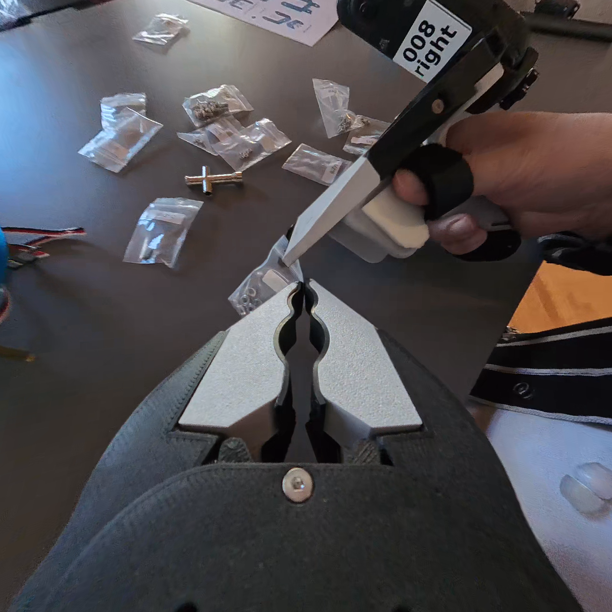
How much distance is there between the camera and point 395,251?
0.15 meters

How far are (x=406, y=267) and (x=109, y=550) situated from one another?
0.21m

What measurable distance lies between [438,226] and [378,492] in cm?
15.7

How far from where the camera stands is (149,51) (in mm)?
289

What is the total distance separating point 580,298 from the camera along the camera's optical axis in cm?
134.0

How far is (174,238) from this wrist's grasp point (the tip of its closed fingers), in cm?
11.1

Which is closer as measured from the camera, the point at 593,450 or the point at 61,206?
the point at 593,450

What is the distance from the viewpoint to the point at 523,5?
406 mm

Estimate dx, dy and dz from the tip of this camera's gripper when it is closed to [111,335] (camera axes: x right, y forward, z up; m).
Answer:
(-0.123, 0.011, -0.033)

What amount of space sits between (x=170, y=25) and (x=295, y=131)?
9.22 inches

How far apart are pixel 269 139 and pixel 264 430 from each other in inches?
10.03

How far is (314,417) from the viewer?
152 millimetres

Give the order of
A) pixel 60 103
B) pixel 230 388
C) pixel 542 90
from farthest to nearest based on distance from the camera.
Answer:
1. pixel 542 90
2. pixel 60 103
3. pixel 230 388

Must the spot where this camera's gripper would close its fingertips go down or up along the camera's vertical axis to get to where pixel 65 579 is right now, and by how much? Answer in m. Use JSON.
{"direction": "down", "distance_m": 0.058}

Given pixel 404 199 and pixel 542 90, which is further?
pixel 542 90

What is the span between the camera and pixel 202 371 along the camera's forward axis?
0.08 meters

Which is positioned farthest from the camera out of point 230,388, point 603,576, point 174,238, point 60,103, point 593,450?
point 60,103

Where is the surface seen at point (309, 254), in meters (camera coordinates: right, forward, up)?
(0.003, 0.199, 0.040)

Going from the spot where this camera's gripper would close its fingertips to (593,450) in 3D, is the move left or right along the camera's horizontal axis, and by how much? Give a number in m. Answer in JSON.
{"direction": "right", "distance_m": 0.143}

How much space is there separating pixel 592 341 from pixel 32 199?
0.40 metres

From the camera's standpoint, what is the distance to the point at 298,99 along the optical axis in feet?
0.90

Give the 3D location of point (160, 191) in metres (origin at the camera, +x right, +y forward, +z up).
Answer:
(-0.120, 0.212, 0.095)

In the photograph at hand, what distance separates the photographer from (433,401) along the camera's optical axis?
0.230ft

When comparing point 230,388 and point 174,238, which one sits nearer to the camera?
point 230,388

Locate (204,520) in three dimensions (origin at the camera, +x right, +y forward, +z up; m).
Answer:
(-0.018, 0.046, -0.038)

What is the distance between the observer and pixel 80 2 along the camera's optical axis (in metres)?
0.32

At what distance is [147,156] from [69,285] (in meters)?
0.13
